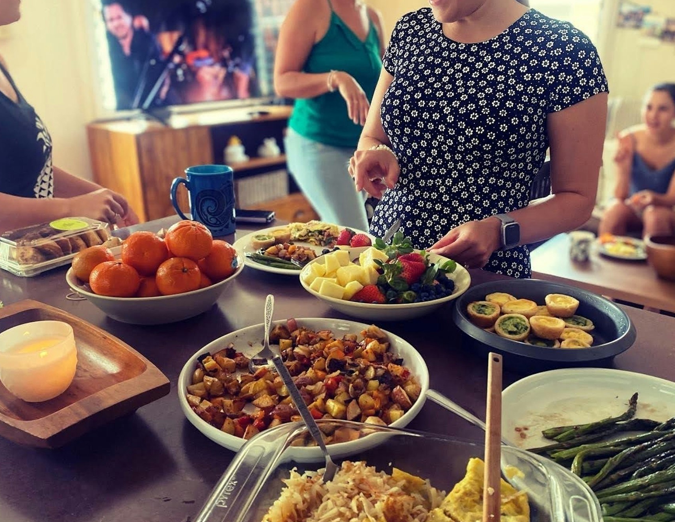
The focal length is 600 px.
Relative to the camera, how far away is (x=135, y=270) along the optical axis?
1.10 meters

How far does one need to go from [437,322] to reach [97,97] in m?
3.51

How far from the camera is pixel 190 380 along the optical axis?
884 mm

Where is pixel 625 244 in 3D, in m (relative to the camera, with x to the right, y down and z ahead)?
(1.51, -0.09, 3.10)

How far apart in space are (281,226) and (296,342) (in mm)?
698

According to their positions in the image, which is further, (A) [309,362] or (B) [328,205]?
(B) [328,205]

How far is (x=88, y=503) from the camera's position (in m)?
0.69

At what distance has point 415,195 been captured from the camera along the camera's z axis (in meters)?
1.58

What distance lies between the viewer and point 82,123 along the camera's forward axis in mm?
3883

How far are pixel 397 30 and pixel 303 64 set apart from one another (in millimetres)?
862

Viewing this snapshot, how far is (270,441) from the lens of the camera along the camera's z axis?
25.6 inches

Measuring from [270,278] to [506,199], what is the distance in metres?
0.63

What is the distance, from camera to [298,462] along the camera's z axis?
66 centimetres

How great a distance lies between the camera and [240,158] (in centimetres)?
431

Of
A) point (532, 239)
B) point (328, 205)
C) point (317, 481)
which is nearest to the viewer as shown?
point (317, 481)

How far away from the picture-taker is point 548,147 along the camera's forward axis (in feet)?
4.83

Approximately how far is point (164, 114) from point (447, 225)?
118 inches

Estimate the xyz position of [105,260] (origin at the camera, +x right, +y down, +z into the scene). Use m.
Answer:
(-0.44, 0.00, 1.15)

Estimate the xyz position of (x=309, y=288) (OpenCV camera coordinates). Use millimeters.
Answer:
(-54, 53, 1153)

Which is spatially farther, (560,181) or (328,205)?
(328,205)

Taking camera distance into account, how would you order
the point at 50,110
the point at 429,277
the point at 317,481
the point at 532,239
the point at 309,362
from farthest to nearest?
the point at 50,110 > the point at 532,239 > the point at 429,277 > the point at 309,362 > the point at 317,481

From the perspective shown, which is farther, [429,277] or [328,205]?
[328,205]

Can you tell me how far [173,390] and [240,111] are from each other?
160 inches
